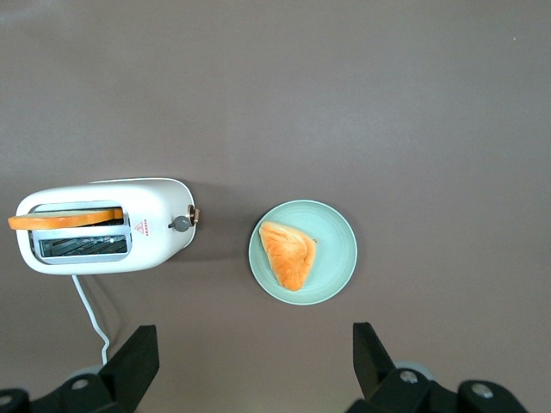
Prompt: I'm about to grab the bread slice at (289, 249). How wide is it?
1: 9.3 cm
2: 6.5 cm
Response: 1

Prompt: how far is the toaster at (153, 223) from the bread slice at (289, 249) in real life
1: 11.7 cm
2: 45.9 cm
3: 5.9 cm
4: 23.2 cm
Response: 4

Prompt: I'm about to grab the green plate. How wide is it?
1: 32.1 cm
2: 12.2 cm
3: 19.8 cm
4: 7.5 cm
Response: 3

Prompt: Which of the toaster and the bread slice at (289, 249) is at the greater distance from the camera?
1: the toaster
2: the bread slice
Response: 2

